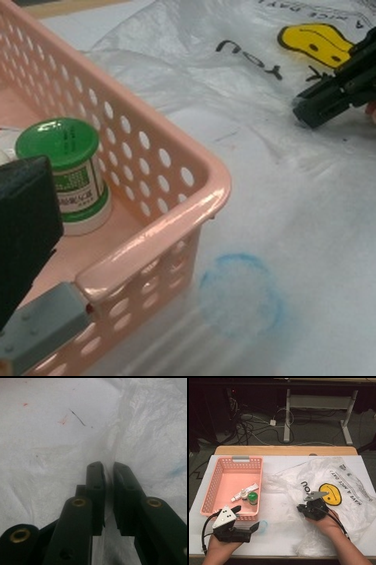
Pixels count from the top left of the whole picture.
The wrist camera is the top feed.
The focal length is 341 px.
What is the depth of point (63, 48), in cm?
18.2
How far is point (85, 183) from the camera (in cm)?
17.6
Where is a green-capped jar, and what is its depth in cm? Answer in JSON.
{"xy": [66, 173], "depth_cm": 16.4}
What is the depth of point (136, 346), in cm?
16.2
